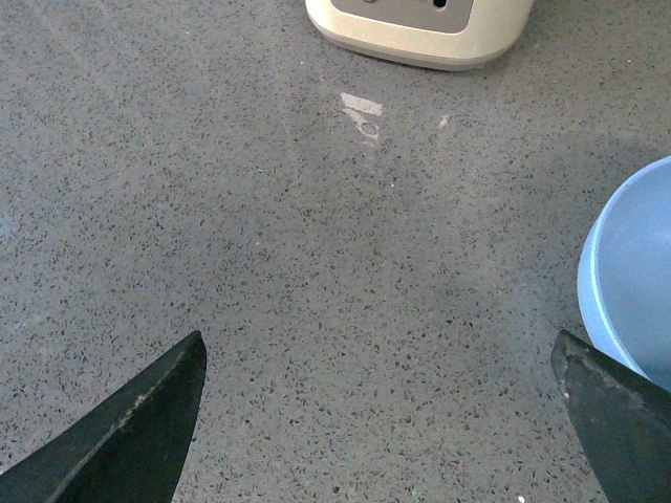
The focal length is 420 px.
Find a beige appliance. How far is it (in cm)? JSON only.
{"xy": [432, 34], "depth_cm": 25.0}
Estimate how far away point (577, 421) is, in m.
0.091
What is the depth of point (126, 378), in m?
0.232
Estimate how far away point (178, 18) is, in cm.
33.5
